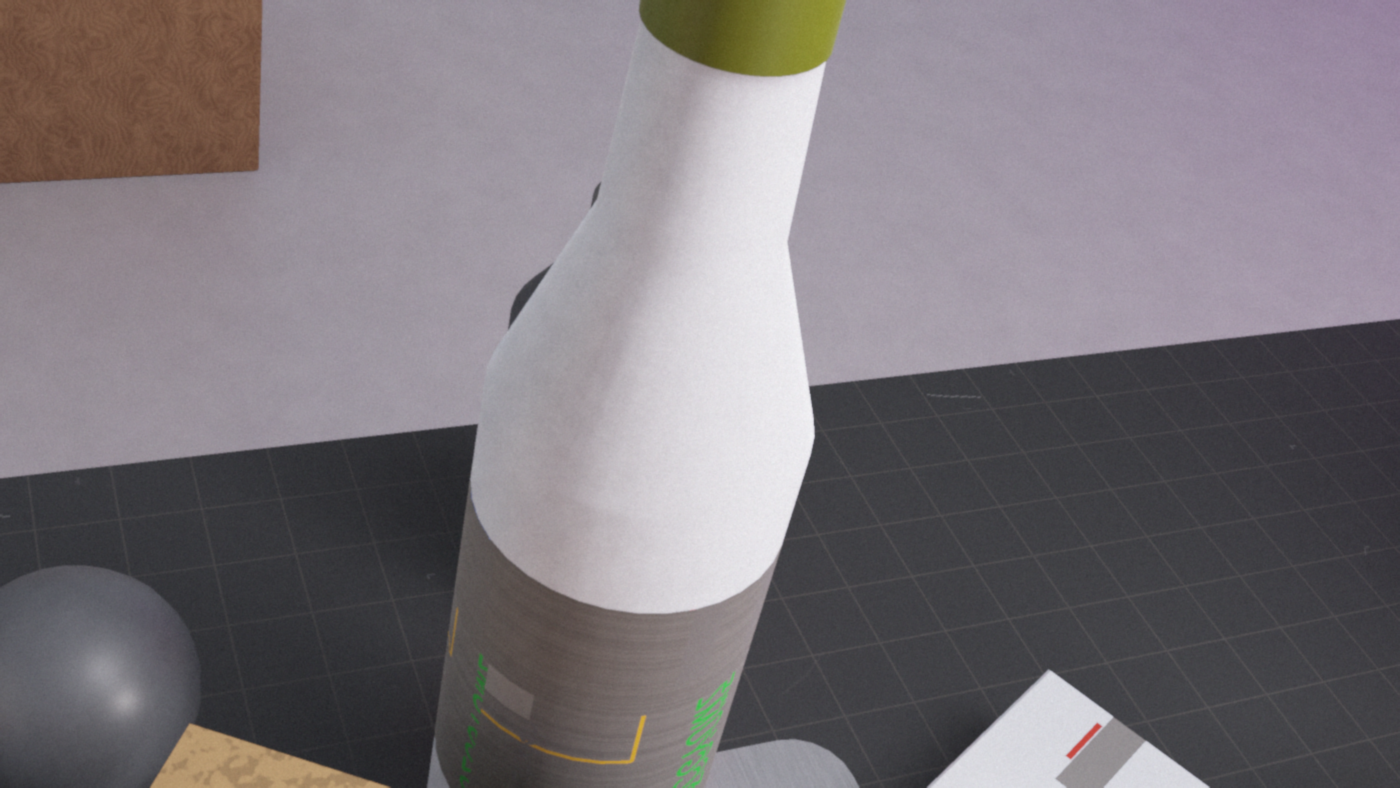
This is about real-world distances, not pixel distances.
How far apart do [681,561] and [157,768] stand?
0.142 meters

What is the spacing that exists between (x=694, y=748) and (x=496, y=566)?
61 millimetres

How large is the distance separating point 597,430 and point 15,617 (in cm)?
14.8

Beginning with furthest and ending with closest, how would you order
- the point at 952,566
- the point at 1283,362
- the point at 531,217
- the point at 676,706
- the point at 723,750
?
the point at 531,217, the point at 1283,362, the point at 952,566, the point at 723,750, the point at 676,706

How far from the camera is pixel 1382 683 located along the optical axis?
1.575ft

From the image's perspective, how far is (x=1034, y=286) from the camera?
1.987 metres

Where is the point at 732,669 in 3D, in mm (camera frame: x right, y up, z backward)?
(6, -53, -320)

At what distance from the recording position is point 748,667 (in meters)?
0.439

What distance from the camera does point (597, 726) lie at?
31.0 cm

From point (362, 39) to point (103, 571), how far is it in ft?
6.091

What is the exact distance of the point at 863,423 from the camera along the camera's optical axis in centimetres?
52.5

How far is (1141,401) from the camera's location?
0.562m

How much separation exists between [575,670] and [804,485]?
205 mm

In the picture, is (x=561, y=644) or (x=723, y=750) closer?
(x=561, y=644)

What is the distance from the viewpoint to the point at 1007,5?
2.568 m

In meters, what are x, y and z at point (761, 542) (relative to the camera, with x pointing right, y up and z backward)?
(0.011, -0.026, -0.293)

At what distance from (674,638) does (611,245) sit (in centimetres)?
7.5

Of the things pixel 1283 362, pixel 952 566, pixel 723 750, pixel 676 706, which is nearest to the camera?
pixel 676 706

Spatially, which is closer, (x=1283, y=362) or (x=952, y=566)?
(x=952, y=566)

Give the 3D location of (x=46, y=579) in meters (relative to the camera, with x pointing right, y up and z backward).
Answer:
(-0.138, -0.039, -0.351)

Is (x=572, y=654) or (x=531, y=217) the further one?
(x=531, y=217)

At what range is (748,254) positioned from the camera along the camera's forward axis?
261 millimetres

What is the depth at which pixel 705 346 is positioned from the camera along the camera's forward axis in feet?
0.871
